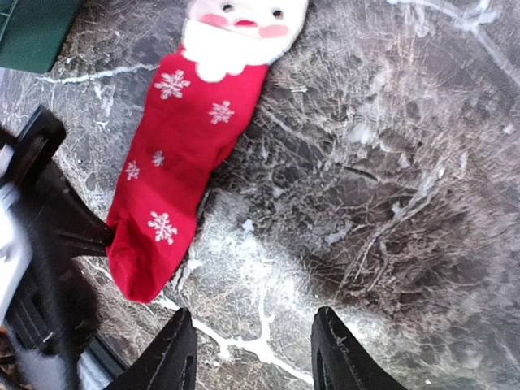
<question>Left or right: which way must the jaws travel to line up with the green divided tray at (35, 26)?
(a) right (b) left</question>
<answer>b</answer>
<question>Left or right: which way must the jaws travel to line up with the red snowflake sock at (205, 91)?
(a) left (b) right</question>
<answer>a</answer>
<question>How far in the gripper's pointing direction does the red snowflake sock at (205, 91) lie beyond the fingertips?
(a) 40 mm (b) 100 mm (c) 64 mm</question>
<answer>b</answer>
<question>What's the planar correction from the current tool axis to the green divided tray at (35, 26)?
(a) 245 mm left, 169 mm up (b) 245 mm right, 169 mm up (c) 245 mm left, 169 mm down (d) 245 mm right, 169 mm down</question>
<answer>a</answer>
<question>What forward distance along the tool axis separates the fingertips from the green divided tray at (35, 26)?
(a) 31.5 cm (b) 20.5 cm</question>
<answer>b</answer>
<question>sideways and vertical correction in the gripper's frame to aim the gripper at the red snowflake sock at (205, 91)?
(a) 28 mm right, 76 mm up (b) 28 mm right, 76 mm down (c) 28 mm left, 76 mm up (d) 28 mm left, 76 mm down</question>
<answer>c</answer>
